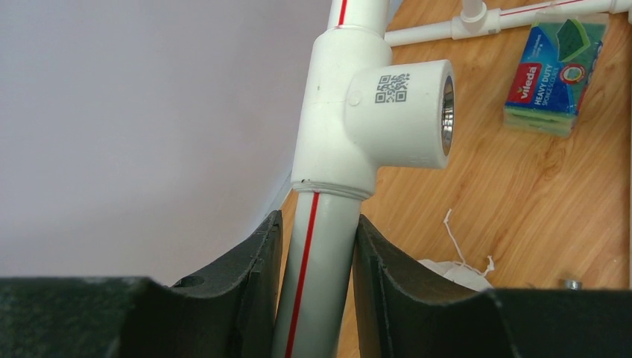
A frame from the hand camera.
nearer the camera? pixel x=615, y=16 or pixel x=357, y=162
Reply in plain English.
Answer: Pixel x=357, y=162 is the nearer one.
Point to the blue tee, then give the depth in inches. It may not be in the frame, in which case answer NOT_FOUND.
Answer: NOT_FOUND
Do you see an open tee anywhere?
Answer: yes
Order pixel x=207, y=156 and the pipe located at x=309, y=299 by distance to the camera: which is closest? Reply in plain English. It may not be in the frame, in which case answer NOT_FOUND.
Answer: I'd say the pipe located at x=309, y=299.
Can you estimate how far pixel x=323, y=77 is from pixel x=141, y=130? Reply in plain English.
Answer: approx 14 in
